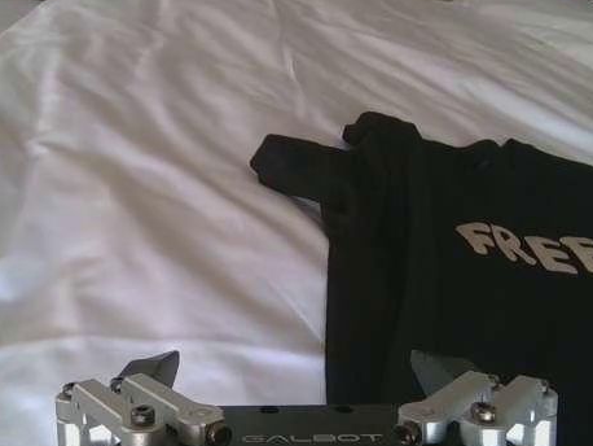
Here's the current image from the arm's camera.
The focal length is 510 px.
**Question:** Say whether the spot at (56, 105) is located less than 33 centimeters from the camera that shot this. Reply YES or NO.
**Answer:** NO.

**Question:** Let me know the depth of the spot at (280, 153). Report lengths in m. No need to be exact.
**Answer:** 0.47 meters.

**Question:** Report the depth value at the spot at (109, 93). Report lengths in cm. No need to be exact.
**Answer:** 56 centimeters.

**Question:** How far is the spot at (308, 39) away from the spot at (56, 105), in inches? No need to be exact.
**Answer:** 20 inches.

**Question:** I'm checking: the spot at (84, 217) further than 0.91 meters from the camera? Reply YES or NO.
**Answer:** NO.

